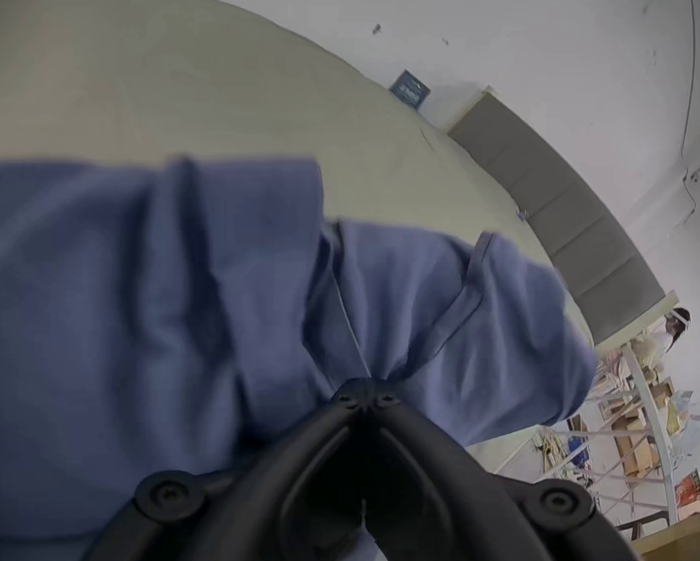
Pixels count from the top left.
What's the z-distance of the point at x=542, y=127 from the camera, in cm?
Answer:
Maybe 136.5cm.
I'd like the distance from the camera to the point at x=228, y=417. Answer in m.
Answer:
About 0.093m.
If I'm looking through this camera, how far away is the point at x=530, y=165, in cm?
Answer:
The depth is 85.7cm.
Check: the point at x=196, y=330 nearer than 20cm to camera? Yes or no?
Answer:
Yes.
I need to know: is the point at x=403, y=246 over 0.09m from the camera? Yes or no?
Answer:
Yes.
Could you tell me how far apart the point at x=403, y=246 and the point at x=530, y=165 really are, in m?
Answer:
Around 1.044m.
